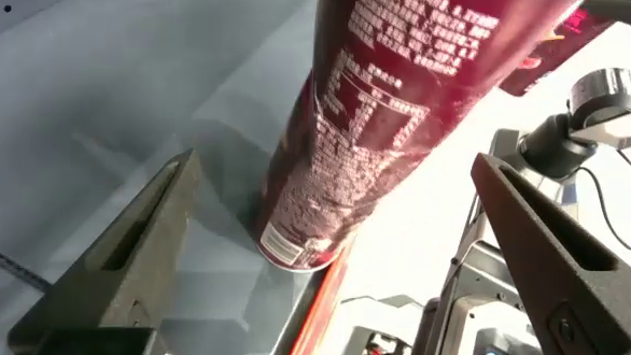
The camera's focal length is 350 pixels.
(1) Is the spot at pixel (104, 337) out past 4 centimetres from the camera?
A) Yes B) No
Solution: A
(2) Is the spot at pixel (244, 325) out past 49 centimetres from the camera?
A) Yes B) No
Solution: B
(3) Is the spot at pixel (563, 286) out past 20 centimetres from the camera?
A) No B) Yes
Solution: A
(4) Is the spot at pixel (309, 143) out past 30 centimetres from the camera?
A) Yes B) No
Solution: B
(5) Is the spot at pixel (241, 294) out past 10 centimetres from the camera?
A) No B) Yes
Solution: B
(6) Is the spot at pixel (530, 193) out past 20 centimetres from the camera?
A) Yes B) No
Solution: B
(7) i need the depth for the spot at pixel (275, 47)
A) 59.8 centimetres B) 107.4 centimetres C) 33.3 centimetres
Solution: C
